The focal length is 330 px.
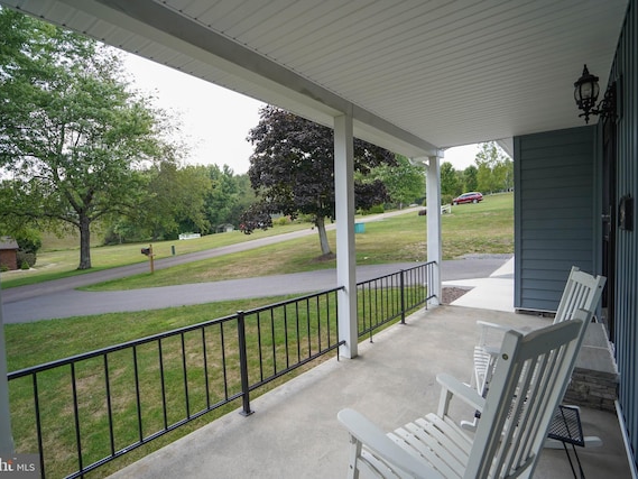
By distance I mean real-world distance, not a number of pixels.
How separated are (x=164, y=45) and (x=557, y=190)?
17.1ft

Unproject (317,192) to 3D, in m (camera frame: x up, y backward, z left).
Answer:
(1.36, -9.65, 0.03)

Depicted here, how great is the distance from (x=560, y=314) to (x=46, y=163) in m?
12.8

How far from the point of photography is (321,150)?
9671 mm

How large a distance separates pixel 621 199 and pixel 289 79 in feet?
8.21

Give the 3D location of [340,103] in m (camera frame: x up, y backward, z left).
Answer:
(1.36, -3.33, -0.21)

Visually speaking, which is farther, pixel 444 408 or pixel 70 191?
pixel 70 191

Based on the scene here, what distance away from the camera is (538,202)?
16.3 feet

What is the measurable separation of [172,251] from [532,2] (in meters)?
16.5

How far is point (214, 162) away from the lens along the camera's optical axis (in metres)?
27.7

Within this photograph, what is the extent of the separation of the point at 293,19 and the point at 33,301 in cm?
1058

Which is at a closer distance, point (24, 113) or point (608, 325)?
point (608, 325)

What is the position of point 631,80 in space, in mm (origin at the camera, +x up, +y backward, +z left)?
(892, -1858, -1751)

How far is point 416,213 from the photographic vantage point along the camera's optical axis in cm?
2445

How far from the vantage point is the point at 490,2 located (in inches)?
76.4

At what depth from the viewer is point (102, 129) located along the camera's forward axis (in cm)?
1104

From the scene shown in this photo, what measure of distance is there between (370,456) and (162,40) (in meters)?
2.41

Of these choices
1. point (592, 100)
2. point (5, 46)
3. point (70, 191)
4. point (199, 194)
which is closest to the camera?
point (592, 100)

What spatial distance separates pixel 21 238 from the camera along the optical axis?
1055 cm

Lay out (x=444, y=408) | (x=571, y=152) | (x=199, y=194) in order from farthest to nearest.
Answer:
(x=199, y=194) → (x=571, y=152) → (x=444, y=408)

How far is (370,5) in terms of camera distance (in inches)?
75.9

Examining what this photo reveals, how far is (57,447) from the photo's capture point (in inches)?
105

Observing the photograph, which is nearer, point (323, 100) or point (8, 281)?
point (323, 100)
